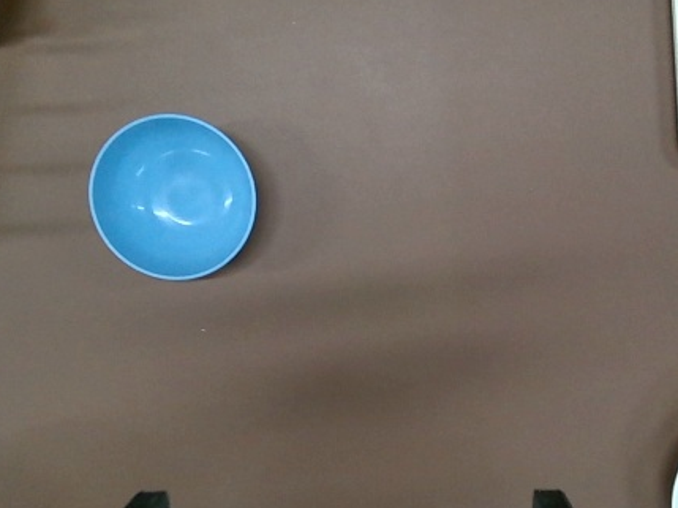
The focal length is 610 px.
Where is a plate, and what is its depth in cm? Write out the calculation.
Position in the image: (171, 184)
Edge pixels: (89, 197), (255, 197)
Apparent span = 255 - 89 = 166 px
Real span ≈ 13.4 cm
Depth = focal length * real span / apparent span = 610 * 13.4 / 166 = 49.2 cm
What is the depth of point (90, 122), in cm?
53.4
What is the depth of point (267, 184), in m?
0.551
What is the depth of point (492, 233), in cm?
56.8
